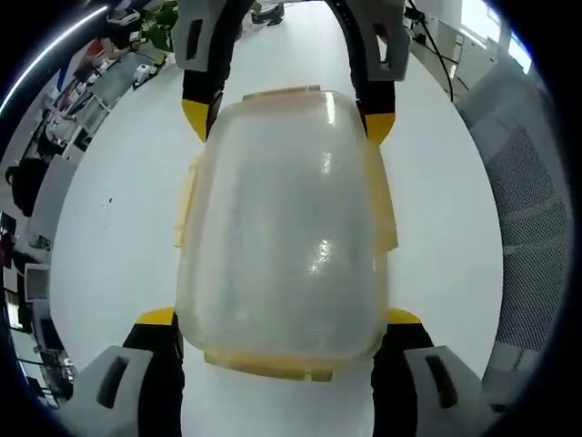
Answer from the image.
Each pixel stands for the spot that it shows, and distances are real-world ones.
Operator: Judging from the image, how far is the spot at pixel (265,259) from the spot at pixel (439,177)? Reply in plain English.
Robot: The vector from the spot at pixel (265,259) to the spot at pixel (439,177) has a length of 19.1 cm.
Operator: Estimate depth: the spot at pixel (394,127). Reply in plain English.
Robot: The depth of the spot at pixel (394,127) is 18.1 cm.
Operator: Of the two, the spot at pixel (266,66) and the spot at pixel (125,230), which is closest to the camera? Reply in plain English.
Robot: Of the spot at pixel (125,230) and the spot at pixel (266,66), the one nearer the lens is the spot at pixel (125,230).
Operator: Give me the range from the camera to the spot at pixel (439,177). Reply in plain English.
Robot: In camera coordinates, the spot at pixel (439,177) has a depth of 15.2 cm.
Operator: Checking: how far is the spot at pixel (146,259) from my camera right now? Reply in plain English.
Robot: By my estimate, the spot at pixel (146,259) is 18.7 cm from the camera.
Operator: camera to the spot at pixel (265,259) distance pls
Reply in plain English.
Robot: From the viewpoint of this photo, the spot at pixel (265,259) is 9.7 cm away.
